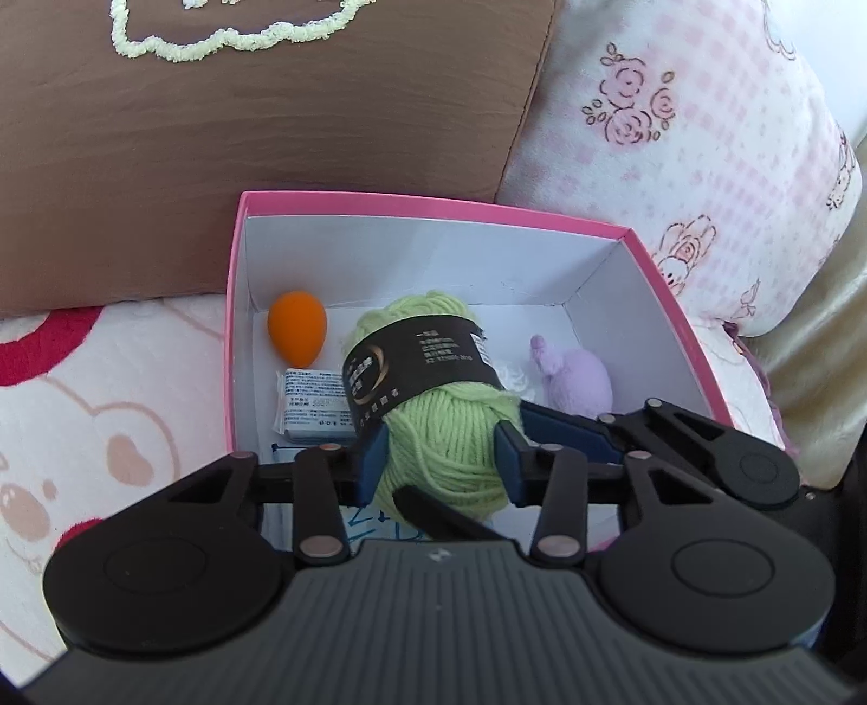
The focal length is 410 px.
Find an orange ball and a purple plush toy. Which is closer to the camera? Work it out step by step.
Orange ball: pixel (296, 316), depth ~ 24.2 cm
Purple plush toy: pixel (576, 375), depth ~ 27.4 cm
Comparison: 24.2 < 27.4
Closer to the camera: orange ball
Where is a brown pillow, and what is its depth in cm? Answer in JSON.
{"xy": [128, 162], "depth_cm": 15.6}
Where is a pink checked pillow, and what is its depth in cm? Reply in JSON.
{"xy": [675, 121], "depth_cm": 24.4}
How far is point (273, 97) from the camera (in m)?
0.167
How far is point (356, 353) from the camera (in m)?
0.178
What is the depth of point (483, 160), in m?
0.247
